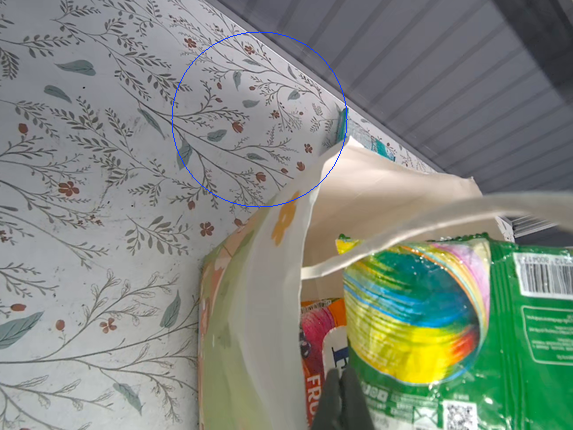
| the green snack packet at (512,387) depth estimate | 99 mm |
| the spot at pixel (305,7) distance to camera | 504 mm |
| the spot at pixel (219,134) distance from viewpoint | 425 mm |
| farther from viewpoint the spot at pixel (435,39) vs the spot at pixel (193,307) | The spot at pixel (435,39) |
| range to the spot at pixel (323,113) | 540 mm |
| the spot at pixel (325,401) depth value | 77 mm |
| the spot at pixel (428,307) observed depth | 114 mm |
